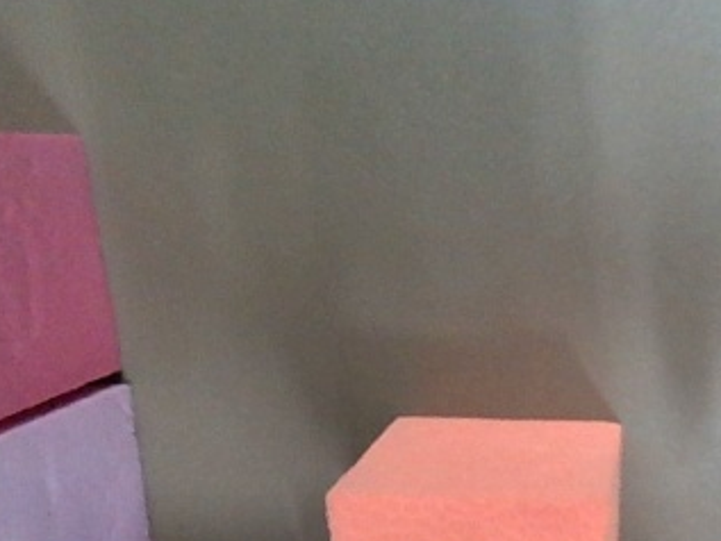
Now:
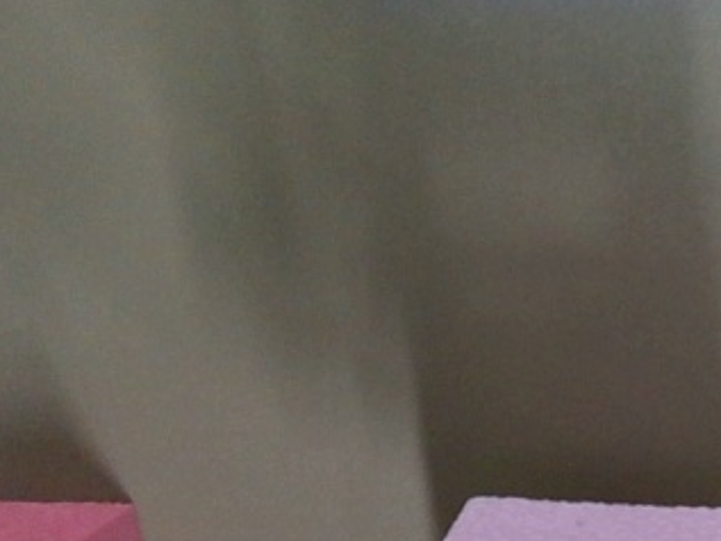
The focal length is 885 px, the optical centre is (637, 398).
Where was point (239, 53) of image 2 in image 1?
out of view
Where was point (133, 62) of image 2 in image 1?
out of view
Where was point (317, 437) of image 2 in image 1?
[277, 50]
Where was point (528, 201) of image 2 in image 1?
out of view
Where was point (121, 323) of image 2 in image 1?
out of view
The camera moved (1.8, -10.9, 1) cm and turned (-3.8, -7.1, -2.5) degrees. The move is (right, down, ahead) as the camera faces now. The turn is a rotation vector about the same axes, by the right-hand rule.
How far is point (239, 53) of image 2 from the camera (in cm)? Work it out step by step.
Match in image 1: out of view, so can't triangulate
Estimated depth ≈ 17.8 cm
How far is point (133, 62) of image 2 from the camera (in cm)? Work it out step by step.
Match in image 1: out of view, so can't triangulate
Estimated depth ≈ 18.2 cm
